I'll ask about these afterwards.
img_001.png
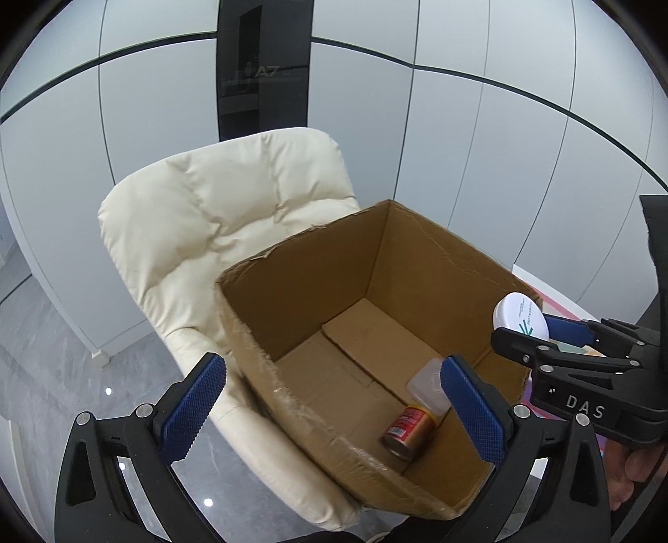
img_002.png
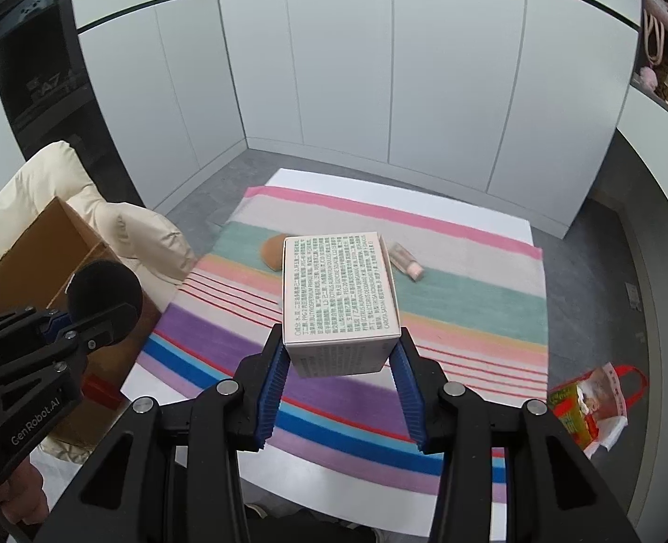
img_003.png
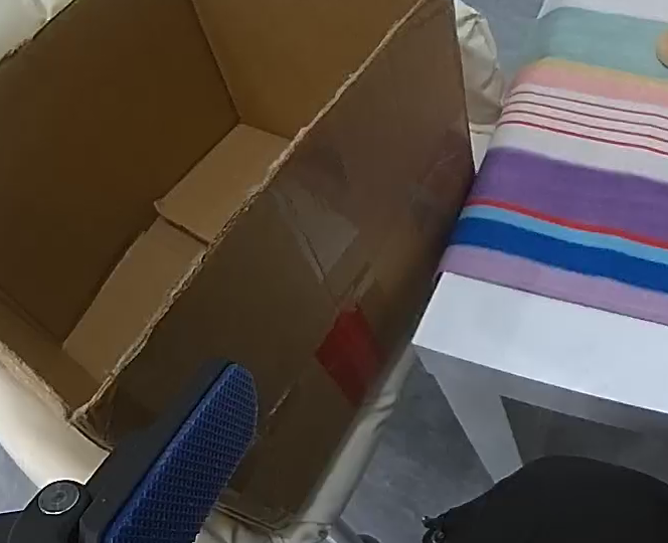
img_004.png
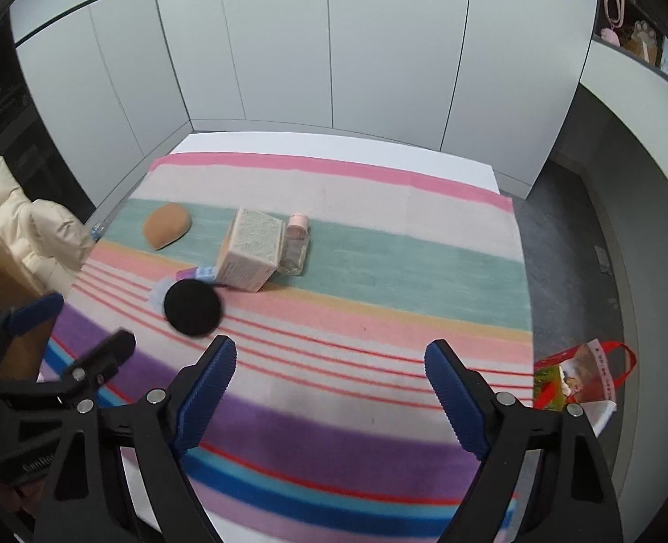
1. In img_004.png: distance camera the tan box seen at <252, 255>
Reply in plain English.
The camera is 0.20 m from the tan box seen at <252, 255>.
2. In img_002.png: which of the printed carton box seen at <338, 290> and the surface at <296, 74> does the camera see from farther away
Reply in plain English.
The surface at <296, 74>, it's more distant.
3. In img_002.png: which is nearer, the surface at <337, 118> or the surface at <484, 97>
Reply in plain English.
That's the surface at <484, 97>.
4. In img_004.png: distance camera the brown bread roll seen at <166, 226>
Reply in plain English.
About 0.28 m.
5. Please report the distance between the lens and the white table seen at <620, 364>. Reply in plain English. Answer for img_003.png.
0.33 m, roughly.
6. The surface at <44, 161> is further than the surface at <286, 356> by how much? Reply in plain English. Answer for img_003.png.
Depth difference is 0.13 m.
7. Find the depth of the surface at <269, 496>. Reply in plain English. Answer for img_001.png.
0.52 m from the camera.
